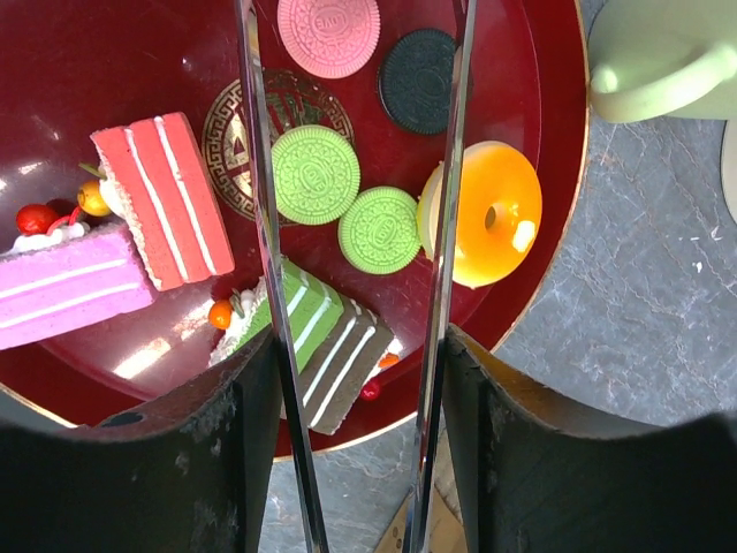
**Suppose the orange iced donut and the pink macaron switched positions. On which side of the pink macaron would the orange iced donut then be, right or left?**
left

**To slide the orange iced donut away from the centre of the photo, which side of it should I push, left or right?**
left

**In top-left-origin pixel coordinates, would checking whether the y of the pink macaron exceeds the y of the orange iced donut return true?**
no

